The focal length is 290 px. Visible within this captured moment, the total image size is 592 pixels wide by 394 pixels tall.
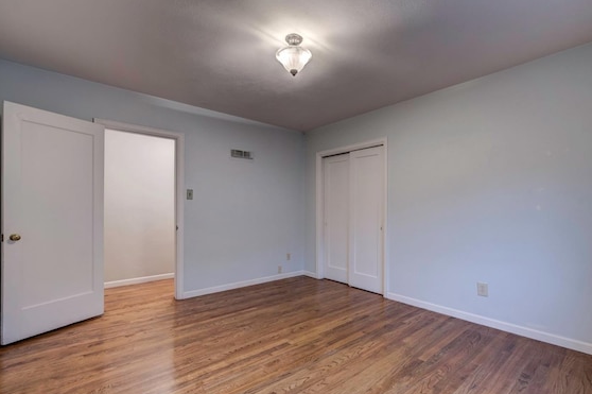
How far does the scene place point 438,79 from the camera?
9.46 feet

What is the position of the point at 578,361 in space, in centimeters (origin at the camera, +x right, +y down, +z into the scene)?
(218, 127, 203)

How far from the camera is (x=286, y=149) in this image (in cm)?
490

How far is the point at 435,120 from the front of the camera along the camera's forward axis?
127 inches

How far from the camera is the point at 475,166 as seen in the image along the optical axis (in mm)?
2869

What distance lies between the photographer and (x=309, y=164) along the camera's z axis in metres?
5.03

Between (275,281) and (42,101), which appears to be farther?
(275,281)

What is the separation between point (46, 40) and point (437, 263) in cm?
419

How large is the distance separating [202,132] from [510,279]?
13.1 ft

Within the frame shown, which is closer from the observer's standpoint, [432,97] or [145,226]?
[432,97]

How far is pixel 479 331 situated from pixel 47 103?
15.7ft

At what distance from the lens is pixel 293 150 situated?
4.98m

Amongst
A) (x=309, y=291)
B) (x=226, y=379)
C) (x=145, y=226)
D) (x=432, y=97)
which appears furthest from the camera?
(x=145, y=226)

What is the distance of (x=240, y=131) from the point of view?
438cm

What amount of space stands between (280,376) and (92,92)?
11.1 ft

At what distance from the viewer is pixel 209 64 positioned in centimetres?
271

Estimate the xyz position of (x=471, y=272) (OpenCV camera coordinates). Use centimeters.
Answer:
(184, 79, 285)

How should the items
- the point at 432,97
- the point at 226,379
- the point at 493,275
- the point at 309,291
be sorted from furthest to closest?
1. the point at 309,291
2. the point at 432,97
3. the point at 493,275
4. the point at 226,379

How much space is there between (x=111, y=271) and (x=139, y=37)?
3521 mm

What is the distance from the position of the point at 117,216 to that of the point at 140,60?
2.79 m

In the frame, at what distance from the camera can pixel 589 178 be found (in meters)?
2.19

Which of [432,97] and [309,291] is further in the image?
[309,291]

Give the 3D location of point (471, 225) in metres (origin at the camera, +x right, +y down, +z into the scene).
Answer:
(1.84, 0.30, 2.87)
